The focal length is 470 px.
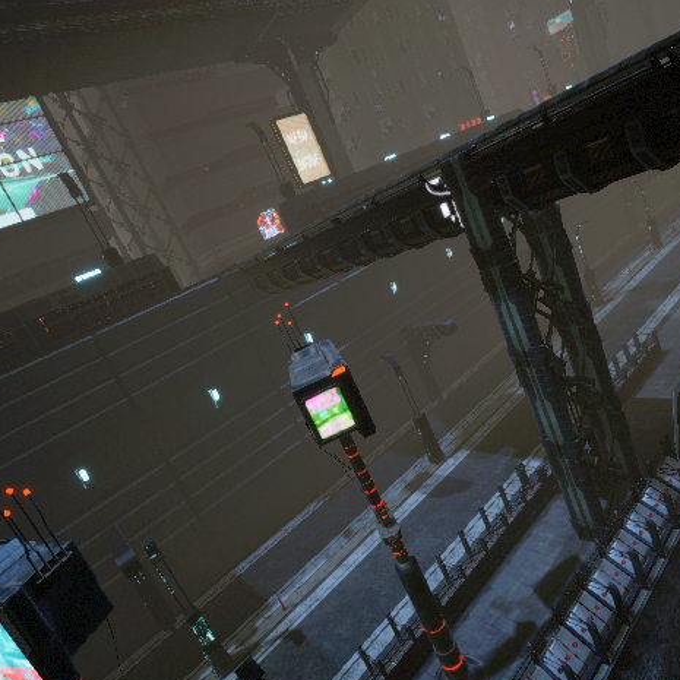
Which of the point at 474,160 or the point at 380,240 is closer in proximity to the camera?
the point at 474,160

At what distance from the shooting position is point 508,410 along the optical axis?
2376cm

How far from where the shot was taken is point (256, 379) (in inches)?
875

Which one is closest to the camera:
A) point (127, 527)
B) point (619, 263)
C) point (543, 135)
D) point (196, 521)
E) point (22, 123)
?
point (543, 135)

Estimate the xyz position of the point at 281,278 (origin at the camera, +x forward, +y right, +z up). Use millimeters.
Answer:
(19734, -2487, 2558)

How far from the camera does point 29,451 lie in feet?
54.8

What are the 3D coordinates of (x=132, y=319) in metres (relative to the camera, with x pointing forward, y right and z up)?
(19.01, -8.55, 0.81)

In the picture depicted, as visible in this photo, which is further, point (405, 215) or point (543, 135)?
point (405, 215)

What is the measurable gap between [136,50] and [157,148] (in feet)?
28.2

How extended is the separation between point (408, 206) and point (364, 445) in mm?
15812

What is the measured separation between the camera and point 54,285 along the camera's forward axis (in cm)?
2672

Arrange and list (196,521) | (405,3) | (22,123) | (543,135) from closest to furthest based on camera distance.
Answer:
(543,135)
(196,521)
(22,123)
(405,3)

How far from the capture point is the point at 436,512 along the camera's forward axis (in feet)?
61.1

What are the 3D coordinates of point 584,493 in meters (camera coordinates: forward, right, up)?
(13.71, 7.09, -4.49)

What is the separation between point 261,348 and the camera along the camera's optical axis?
884 inches

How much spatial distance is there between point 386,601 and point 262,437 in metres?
9.29

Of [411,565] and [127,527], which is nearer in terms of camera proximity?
[411,565]

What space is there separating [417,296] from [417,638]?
19661 millimetres

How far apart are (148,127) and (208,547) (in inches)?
1039

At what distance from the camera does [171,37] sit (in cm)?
2288

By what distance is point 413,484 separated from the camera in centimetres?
2108

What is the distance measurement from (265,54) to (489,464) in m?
25.7

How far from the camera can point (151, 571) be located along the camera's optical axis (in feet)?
61.5
